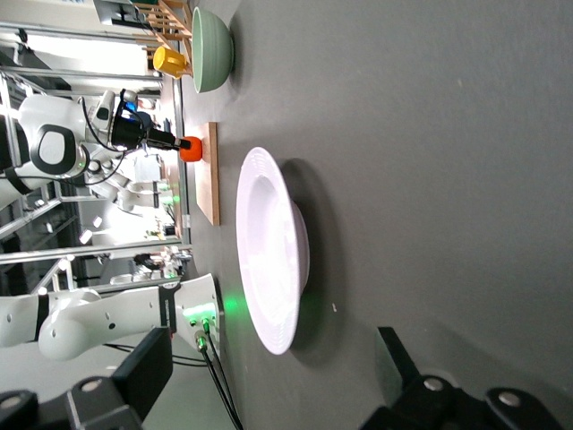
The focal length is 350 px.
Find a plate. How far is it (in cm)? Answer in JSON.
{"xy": [271, 228], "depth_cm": 41.7}
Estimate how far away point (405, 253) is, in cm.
21.0
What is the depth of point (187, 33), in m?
1.039
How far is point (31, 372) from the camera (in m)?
0.873
